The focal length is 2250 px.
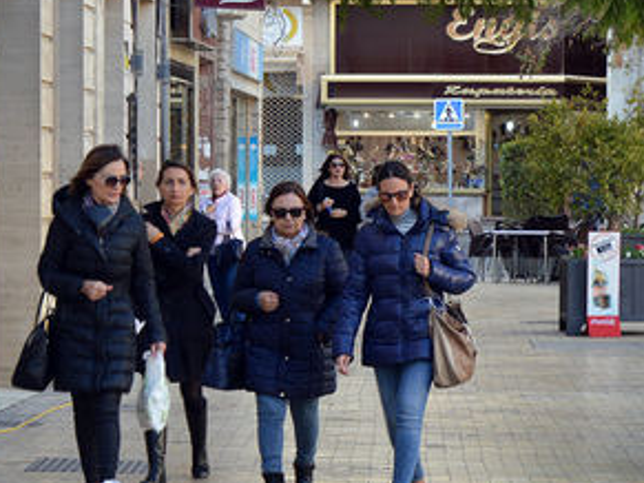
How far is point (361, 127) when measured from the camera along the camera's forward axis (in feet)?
185

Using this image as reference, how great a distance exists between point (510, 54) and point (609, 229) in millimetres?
28096

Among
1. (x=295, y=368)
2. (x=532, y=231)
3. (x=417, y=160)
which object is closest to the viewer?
(x=295, y=368)

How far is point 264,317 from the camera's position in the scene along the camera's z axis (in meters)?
11.3

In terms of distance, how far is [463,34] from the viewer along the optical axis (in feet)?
183

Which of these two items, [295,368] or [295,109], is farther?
[295,109]

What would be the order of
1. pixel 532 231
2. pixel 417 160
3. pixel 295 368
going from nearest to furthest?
pixel 295 368 → pixel 532 231 → pixel 417 160

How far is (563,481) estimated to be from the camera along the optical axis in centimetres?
1236

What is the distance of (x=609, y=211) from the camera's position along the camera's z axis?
27.9 m

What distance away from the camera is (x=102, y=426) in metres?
10.9

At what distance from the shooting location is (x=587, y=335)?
2475 centimetres

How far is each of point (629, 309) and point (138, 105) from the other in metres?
6.89

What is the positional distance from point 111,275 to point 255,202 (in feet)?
122

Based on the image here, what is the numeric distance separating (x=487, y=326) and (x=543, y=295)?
7601mm

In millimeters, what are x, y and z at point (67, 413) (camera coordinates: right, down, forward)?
(-1824, 1231, 16207)

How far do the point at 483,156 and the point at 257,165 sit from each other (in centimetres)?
868

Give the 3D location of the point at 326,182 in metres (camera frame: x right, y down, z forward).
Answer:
(0.04, -0.51, 19.82)

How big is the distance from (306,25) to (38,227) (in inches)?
1505

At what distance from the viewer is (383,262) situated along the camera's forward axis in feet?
35.7

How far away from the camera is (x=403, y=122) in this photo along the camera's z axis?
56.1 metres

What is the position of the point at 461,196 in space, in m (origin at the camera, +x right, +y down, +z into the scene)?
(3.29, -1.07, 53.07)

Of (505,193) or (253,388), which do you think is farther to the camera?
(505,193)

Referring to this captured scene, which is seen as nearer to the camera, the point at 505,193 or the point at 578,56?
the point at 505,193
